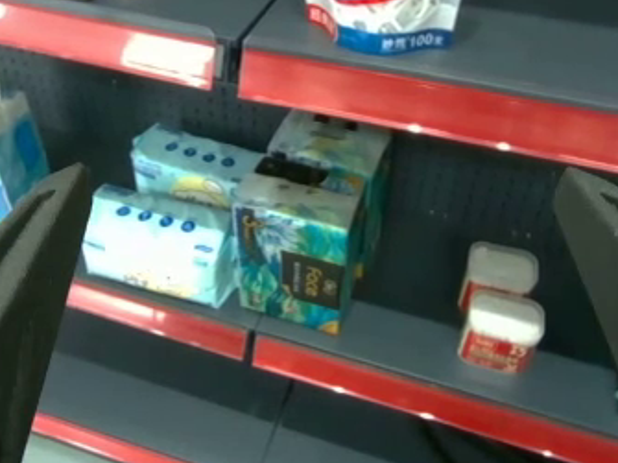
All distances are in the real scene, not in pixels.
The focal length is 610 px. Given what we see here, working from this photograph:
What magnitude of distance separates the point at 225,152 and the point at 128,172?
0.219 metres

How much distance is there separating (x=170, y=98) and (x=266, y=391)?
2.134 feet

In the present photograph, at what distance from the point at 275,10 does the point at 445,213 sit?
45.4 centimetres

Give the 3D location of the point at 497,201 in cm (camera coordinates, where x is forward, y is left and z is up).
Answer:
(84.0, -25.7, 4.0)

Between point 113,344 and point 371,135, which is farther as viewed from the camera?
point 113,344

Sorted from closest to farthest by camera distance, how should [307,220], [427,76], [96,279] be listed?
[427,76] < [307,220] < [96,279]

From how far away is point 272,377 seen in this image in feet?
4.188

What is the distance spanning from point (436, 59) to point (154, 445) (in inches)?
39.15

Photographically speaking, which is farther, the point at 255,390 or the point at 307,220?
the point at 255,390

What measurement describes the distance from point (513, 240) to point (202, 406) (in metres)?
0.720

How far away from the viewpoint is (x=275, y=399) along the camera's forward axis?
49.08 inches

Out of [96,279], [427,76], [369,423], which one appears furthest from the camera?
[369,423]

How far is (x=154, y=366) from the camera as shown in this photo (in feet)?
4.263

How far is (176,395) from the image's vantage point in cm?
125.4

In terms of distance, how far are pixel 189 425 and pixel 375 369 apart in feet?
1.925

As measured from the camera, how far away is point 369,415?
1193 millimetres

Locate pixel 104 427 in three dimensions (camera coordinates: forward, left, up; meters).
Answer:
(1.218, 0.419, -0.399)

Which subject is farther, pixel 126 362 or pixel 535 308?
pixel 126 362

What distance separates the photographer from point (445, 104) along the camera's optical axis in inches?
18.37

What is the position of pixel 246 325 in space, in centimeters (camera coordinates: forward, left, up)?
(81.4, 8.6, -12.7)

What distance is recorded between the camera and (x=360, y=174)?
0.738 meters

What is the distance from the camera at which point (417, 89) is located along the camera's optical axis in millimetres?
467

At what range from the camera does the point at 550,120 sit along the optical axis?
17.72 inches
